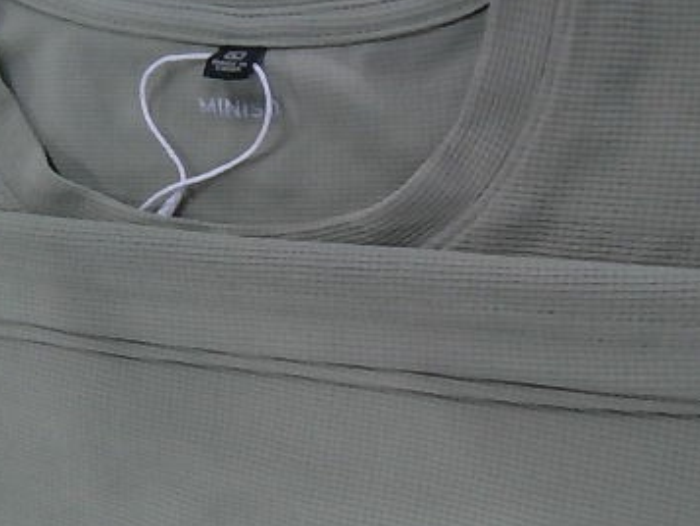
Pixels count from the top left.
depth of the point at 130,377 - 293 mm
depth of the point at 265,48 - 275 mm
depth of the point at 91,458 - 298 mm
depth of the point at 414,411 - 268 mm
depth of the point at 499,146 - 255 mm
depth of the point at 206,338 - 283 mm
